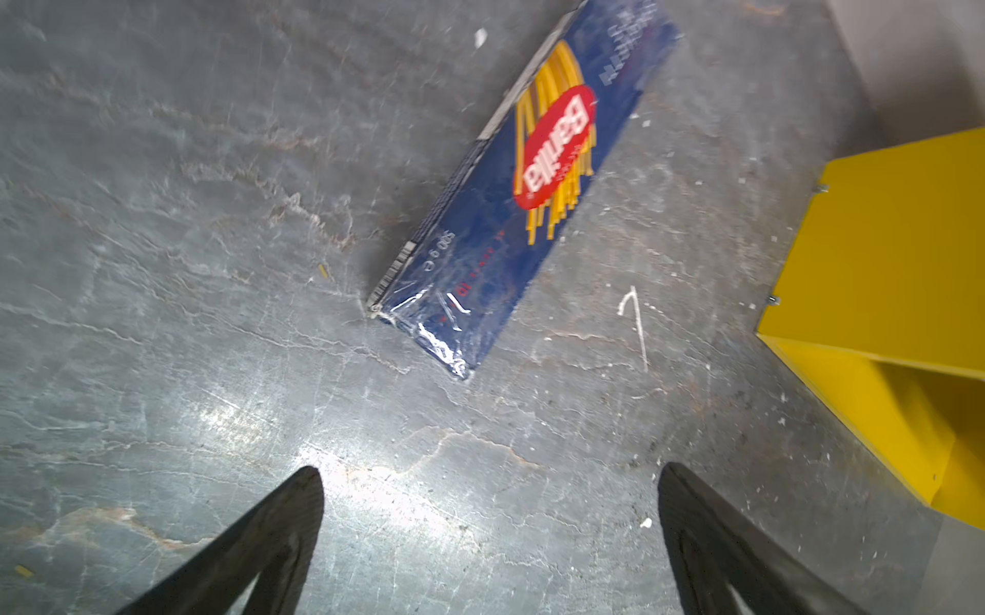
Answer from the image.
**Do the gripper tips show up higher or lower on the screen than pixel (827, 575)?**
higher

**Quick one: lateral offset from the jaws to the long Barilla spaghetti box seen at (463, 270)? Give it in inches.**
0.5 to the left

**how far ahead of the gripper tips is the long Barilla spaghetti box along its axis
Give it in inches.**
4.3

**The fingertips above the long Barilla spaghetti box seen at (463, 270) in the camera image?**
no

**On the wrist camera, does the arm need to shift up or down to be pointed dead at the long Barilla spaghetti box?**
up

